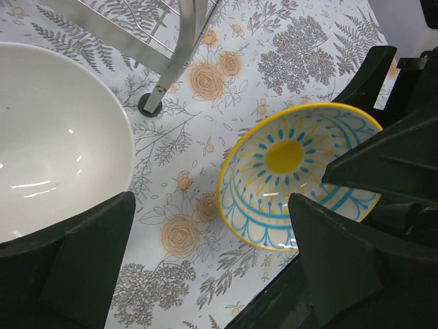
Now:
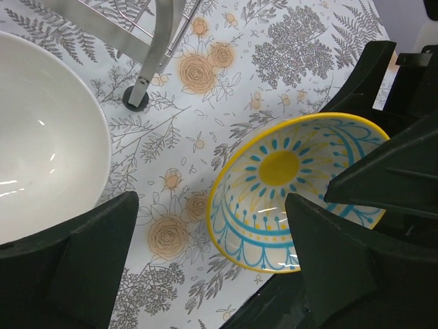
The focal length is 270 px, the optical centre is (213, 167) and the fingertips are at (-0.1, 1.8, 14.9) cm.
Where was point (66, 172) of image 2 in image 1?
[91, 173]
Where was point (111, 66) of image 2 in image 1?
[127, 74]
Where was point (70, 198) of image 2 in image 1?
[95, 197]
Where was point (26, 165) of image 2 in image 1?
[53, 167]
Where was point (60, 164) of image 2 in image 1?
[86, 165]
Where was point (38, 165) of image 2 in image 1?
[65, 167]
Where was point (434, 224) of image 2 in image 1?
[433, 223]
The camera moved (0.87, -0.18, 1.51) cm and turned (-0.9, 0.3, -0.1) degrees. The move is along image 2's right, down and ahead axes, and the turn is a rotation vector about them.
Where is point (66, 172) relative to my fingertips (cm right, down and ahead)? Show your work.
Same point in image 1: (91, 173)
Lens distortion: small
Corrected for the turn = (91, 173) rotated by (0.9, -0.3, 0.1) degrees = (89, 169)
Shift in x = 89 - 66 = 23 px
Pixels from centre = 89 - 213 = -124 px
Depth = (focal length * move right - pixels from centre * move ahead) / shift = (270 * 0.87 - (-124) * 1.51) / 23 = (234.9 - (-187.24)) / 23 = 422.14 / 23 = 18.4 cm
Right of the camera ≈ -10.2 cm
Down from the camera ≈ 0.4 cm
From the fingertips = (right, down, depth) - fingertips = (-10.2, 0.4, 18.4) - (-0.1, 1.8, 14.9) = (-10.1, -1.4, 3.5) cm
Between the fingers? no
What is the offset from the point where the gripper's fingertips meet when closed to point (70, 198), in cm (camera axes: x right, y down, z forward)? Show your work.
Same point in image 1: (95, 197)
Lens distortion: small
Corrected for the turn = (95, 197) rotated by (0.9, -0.3, 0.1) degrees = (93, 193)
Shift in x = 93 - 70 = 23 px
Pixels from centre = 93 - 213 = -120 px
Depth = (focal length * move right - pixels from centre * move ahead) / shift = (270 * 0.87 - (-120) * 1.51) / 23 = (234.9 - (-181.2)) / 23 = 416.1 / 23 = 18.1 cm
Right of the camera = (x - centre x) * depth / focal length = (70 - 213) * 18.1 / 270 = -9.6 cm
Down from the camera = (y - centre y) * depth / focal length = (198 - 167) * 18.1 / 270 = 2.1 cm
From the fingertips = (right, down, depth) - fingertips = (-9.6, 2.1, 18.1) - (-0.1, 1.8, 14.9) = (-9.5, 0.3, 3.2) cm
Between the fingers? no
